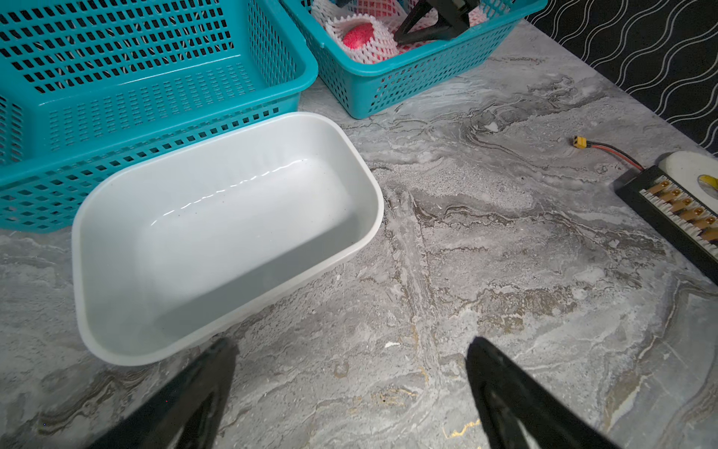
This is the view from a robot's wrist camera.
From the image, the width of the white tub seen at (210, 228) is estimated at 16 centimetres.
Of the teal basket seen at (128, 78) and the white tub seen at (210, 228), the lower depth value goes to the white tub.
